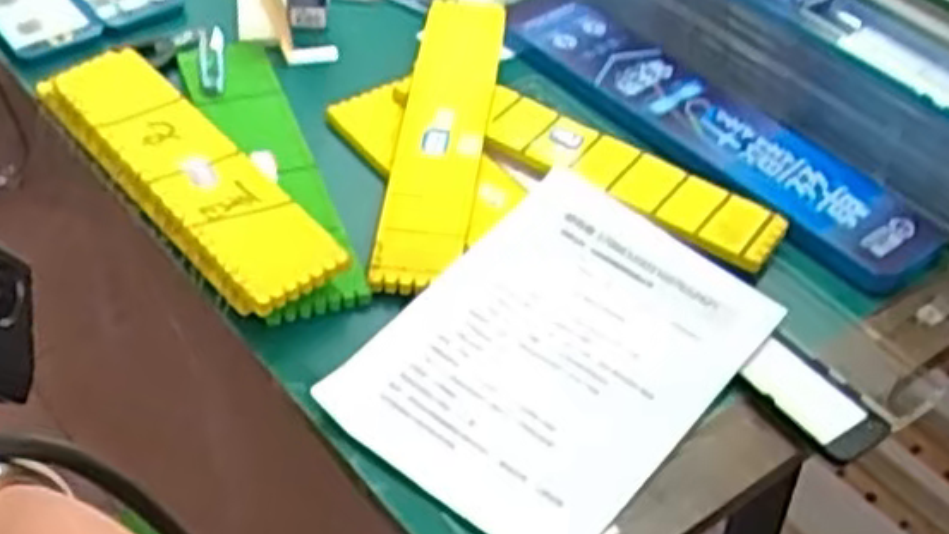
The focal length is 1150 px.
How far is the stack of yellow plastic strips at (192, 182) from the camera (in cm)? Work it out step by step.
Edges: (76, 64), (308, 295)
Actual span ≈ 26.0 cm
Span in the image = √((308 - 76)² + (295 - 64)²) = 327 px
Distance = focal length · actual span / span in the image = 1150 · 26.0 / 327 = 91.4 cm
